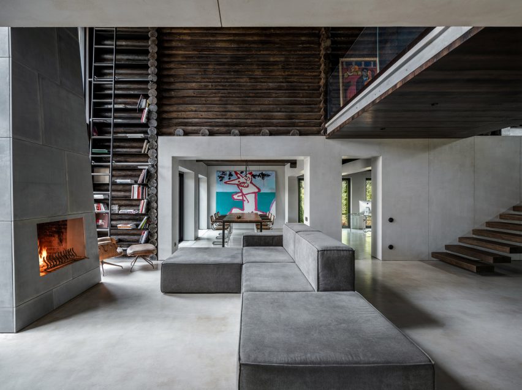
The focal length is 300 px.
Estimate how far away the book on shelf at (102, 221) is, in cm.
626.2
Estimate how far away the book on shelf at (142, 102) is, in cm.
612.9
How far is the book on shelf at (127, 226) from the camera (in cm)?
616.8
